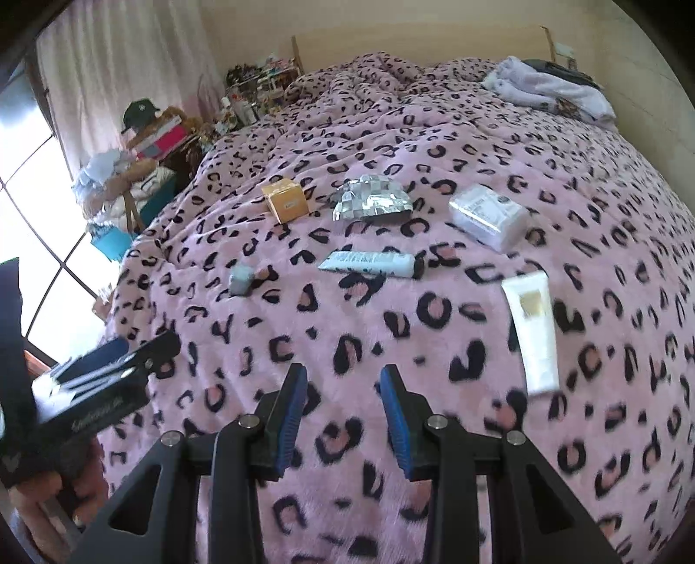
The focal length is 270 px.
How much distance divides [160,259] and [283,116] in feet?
2.716

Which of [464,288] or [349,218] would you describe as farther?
[349,218]

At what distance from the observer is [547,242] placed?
9.21 inches

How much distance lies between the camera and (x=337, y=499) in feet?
0.547

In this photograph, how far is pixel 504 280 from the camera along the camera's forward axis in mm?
224

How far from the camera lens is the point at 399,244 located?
0.964ft

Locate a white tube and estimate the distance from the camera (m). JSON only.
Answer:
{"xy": [532, 330], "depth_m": 0.177}

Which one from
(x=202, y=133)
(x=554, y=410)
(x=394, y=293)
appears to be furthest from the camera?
(x=202, y=133)

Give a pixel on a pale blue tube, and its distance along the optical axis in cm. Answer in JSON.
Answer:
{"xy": [369, 263], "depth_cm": 27.3}

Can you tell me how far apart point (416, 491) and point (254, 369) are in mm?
186

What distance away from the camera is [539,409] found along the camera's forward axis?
0.159m

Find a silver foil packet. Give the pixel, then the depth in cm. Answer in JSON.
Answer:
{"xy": [374, 202], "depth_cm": 30.8}

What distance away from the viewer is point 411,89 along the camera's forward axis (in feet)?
2.359

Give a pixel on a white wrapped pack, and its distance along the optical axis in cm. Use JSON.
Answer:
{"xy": [489, 217], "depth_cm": 24.0}

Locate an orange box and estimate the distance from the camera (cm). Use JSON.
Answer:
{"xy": [287, 202], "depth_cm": 34.7}

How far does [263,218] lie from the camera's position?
392 mm

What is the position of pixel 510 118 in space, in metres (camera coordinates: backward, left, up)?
(-0.508, -0.474, 0.509)

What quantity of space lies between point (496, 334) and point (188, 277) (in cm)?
39.9

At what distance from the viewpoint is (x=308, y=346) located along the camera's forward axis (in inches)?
9.81

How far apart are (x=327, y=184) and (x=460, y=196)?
0.229 m

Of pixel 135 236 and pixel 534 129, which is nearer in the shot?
pixel 534 129

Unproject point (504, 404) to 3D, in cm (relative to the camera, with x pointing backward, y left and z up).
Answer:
(-17.3, -13.0, -8.5)
